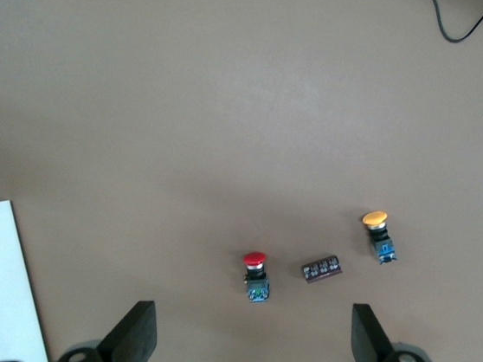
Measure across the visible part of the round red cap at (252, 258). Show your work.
Actual size ≈ 3.6 cm
Edges: (243, 258), (265, 258)
Size in the image = 265 - 243 = 22 px
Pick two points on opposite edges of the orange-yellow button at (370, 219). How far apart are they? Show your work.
Actual size ≈ 3.6 cm
Edges: (363, 219), (385, 219)
Size in the image = 385 - 363 = 22 px
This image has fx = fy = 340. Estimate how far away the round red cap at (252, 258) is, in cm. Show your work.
Distance = focal length × actual size / size in the image = 340 × 3.6 / 22 = 55.6 cm
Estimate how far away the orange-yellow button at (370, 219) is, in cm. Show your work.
Distance = focal length × actual size / size in the image = 340 × 3.6 / 22 = 55.6 cm
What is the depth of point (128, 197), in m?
0.574
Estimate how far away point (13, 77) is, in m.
0.553
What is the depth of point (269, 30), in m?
0.532
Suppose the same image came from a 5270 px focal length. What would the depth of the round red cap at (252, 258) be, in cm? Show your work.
Distance = focal length × actual size / size in the image = 5270 × 3.6 / 22 = 862.4 cm
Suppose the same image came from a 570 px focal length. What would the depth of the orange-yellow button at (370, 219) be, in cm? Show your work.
Distance = focal length × actual size / size in the image = 570 × 3.6 / 22 = 93.3 cm
